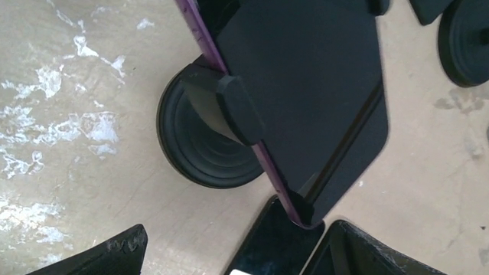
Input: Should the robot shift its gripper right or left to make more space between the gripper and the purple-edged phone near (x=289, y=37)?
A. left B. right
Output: A
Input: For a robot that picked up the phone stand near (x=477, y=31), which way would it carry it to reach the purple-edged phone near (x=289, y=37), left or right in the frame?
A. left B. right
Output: A
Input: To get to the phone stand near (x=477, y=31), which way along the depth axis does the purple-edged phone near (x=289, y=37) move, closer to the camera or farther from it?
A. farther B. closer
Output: A
